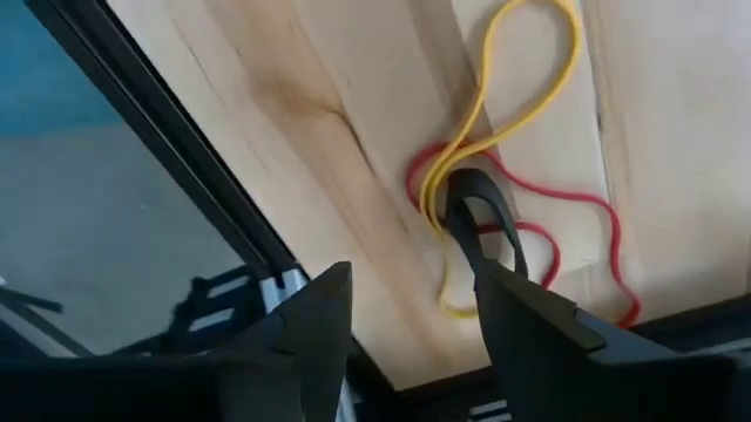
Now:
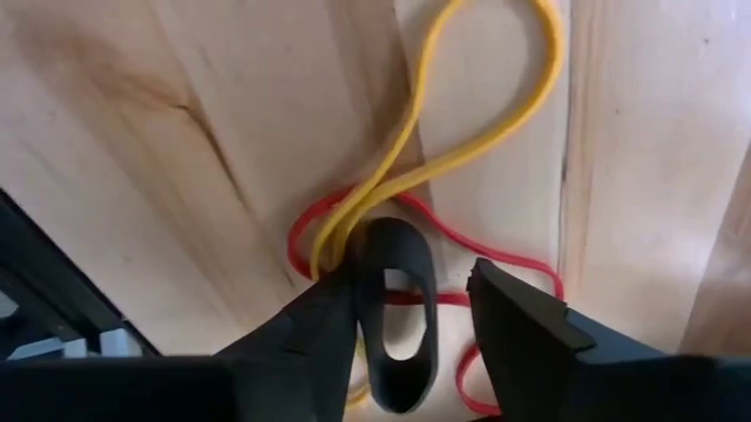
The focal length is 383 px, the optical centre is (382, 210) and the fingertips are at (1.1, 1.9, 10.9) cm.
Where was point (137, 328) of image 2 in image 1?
[304, 269]
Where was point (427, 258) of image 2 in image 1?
[501, 197]
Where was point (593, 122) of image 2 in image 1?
[615, 82]
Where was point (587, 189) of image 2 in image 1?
[622, 137]
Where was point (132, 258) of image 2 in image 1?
[303, 217]
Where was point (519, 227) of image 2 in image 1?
[571, 171]
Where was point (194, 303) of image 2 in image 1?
[341, 246]
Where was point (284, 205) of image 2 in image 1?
[398, 167]
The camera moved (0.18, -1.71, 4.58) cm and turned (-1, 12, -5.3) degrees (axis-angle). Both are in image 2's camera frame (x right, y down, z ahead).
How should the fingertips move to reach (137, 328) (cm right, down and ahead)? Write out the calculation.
Same point in image 1: (304, 269)
Lens distortion: small
With the camera's turn undone = (304, 269) rotated by (1, -12, 5.3) degrees = (210, 254)
Shift in y = 254 - 328 = -74 px
Pixels from centre = 254 - 210 = 44 px
Depth = (focal length * move down - pixels from centre * move ahead) / shift = (383 * (-1.71) - 44 * 4.58) / (-74) = (-654.93 - 201.52) / (-74) = -856.45 / (-74) = 11.6 cm
Right of the camera = (x - centre x) * depth / focal length = (137 - 382) * 11.6 / 383 = -7.4 cm
Down from the camera = (y - centre y) * depth / focal length = (328 - 210) * 11.6 / 383 = 3.6 cm
From the fingertips = (right, down, depth) - fingertips = (-7.4, 3.6, 11.6) - (1.1, 1.9, 10.9) = (-8.5, 1.7, 0.7) cm
Between the fingers? no
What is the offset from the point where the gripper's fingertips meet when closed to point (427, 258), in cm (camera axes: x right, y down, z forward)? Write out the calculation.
Same point in image 1: (501, 197)
Lens distortion: small
With the camera's turn undone = (501, 197) rotated by (1, -12, 5.3) degrees = (418, 198)
Shift in y = 198 - 258 = -60 px
Pixels from centre = 198 - 210 = -12 px
Depth = (focal length * move down - pixels from centre * move ahead) / shift = (383 * (-1.71) - (-12) * 4.58) / (-60) = (-654.93 - (-54.96)) / (-60) = -599.97 / (-60) = 10.0 cm
Right of the camera = (x - centre x) * depth / focal length = (427 - 382) * 10.0 / 383 = 1.2 cm
Down from the camera = (y - centre y) * depth / focal length = (258 - 210) * 10.0 / 383 = 1.3 cm
From the fingertips = (right, down, depth) - fingertips = (1.2, 1.3, 10.0) - (1.1, 1.9, 10.9) = (0.1, -0.6, -0.9) cm
Between the fingers? yes
